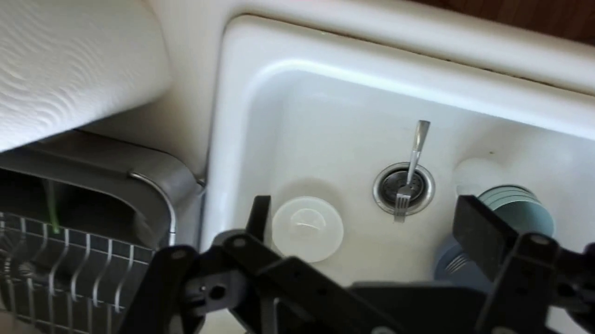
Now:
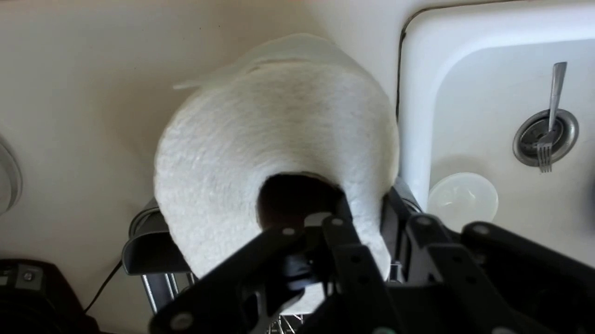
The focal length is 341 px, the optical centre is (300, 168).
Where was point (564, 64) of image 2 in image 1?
[427, 123]
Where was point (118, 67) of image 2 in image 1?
out of view
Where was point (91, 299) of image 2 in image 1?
out of view
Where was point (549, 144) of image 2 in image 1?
[408, 197]
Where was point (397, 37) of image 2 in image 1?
[219, 33]
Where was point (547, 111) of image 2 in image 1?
[408, 164]
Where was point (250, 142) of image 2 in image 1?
out of view
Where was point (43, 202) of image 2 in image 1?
out of view
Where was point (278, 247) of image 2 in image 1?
on the gripper
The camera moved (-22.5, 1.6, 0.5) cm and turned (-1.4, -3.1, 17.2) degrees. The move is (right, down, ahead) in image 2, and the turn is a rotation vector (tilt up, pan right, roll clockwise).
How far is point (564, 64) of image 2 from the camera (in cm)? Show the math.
In image 1: (427, 123)
Lens distortion: small
With the camera's turn undone = (427, 123) rotated by (1.4, 3.1, -17.2) degrees = (428, 74)
Shift in x = 428 - 564 = -136 px
Pixels from centre = 428 - 300 = 128 px
Depth = (focal length · move right - pixels from centre · move ahead) / shift = (341 · (-22.5) - 128 · 0.5) / (-136) = (-7672.5 - 64) / (-136) = -7736.5 / (-136) = 56.9 cm
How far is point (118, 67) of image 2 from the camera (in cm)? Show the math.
In image 1: out of view, so can't triangulate
Estimated depth ≈ 40.6 cm
